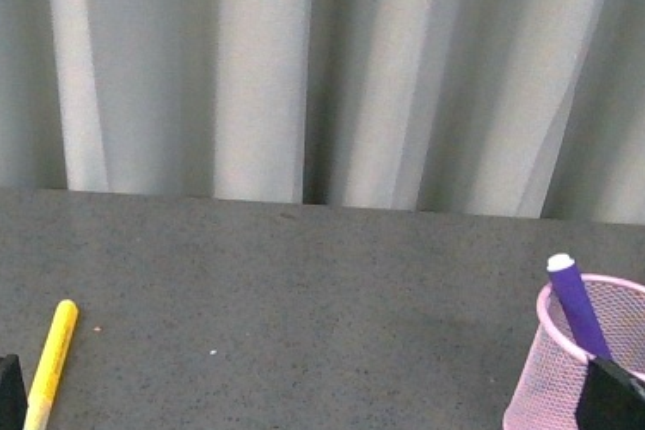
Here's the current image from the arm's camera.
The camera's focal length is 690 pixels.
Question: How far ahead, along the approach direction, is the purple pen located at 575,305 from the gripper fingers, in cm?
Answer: 23.3 centimeters

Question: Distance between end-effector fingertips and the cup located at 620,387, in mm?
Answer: 44 millimeters

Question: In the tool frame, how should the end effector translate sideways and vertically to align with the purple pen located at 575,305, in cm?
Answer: 18.2 centimeters right / 15.2 centimeters down

